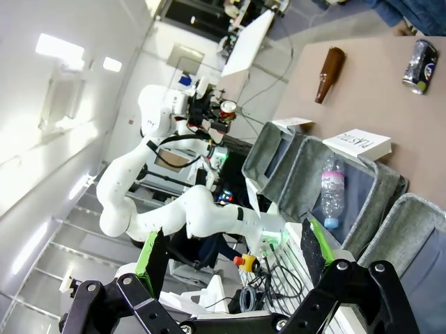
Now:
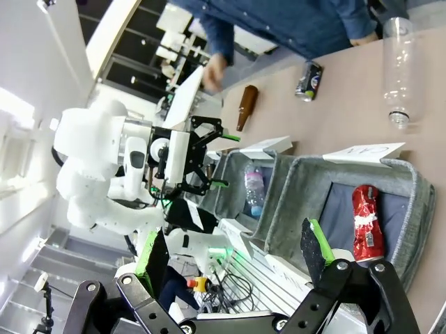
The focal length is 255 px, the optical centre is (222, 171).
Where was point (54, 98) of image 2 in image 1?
[107, 38]
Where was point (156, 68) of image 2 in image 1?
[219, 7]
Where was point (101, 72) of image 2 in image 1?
[159, 10]
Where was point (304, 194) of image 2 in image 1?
[399, 235]
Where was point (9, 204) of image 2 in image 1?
[55, 146]
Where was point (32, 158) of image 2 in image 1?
[82, 99]
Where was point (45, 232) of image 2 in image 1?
[95, 168]
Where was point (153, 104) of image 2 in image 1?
[214, 42]
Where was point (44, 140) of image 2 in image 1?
[96, 80]
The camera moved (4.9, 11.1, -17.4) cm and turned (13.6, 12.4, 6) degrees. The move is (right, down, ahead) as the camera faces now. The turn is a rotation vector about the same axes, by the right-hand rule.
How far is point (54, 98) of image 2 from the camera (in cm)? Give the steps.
Same point in image 1: (107, 38)
Lens distortion: too large to triangulate
Depth: about 314.8 cm
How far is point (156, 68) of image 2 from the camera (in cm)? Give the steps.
Same point in image 1: (219, 7)
Lens distortion: too large to triangulate
Depth: about 511.3 cm
